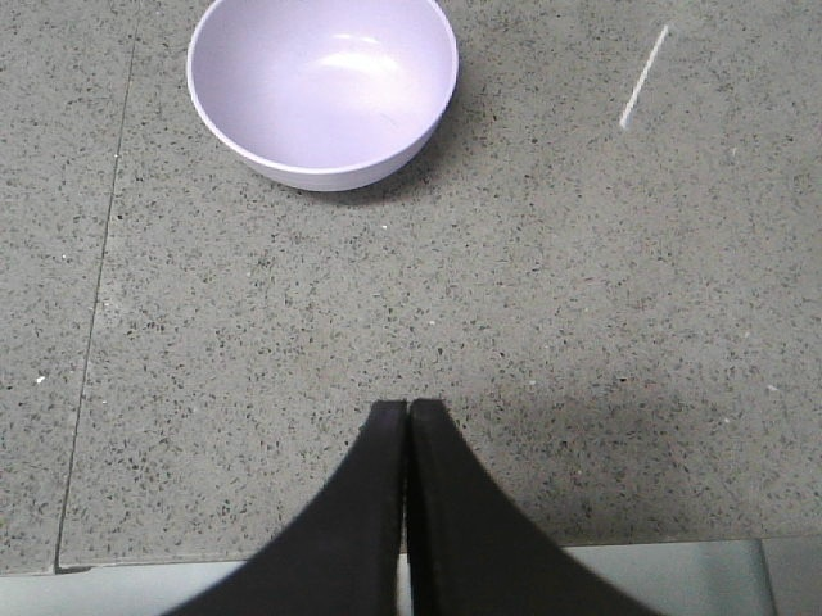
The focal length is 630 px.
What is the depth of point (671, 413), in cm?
31.0
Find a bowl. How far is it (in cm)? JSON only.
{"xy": [326, 93], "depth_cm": 36.3}
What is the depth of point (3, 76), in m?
0.376
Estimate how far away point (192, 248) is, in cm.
33.7
